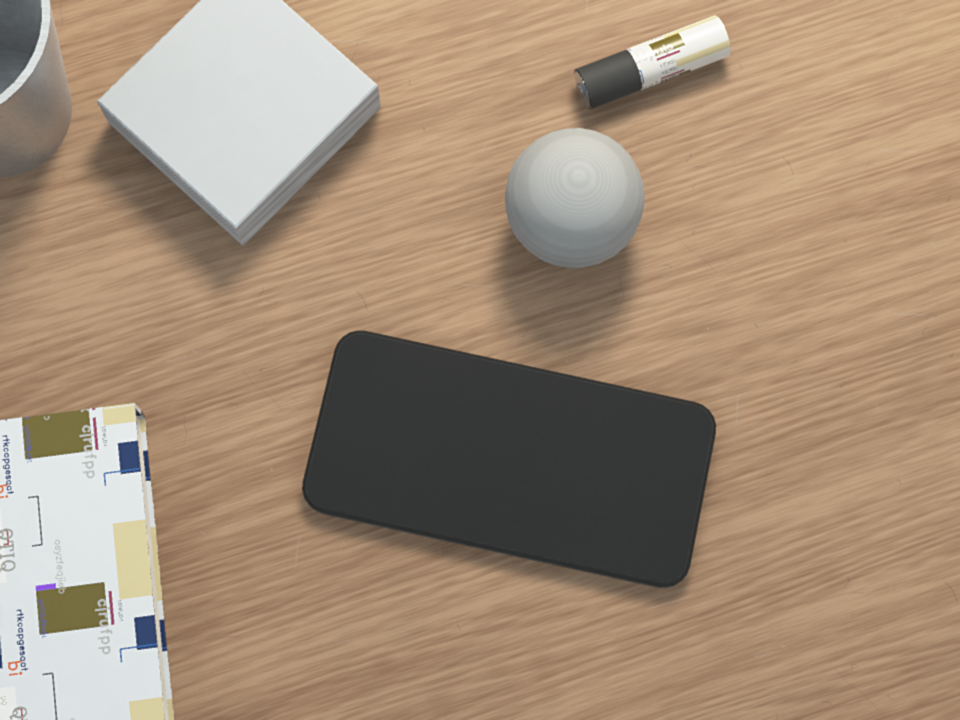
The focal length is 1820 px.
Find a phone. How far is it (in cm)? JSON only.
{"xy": [510, 459], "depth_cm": 73.7}
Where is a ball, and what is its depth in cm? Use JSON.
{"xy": [574, 198], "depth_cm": 71.2}
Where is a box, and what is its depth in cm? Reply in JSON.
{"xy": [241, 107], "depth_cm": 74.8}
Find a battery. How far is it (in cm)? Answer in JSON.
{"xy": [652, 62], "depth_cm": 76.4}
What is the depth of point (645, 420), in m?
0.741
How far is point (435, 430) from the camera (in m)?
0.740
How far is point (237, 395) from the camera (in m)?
0.750
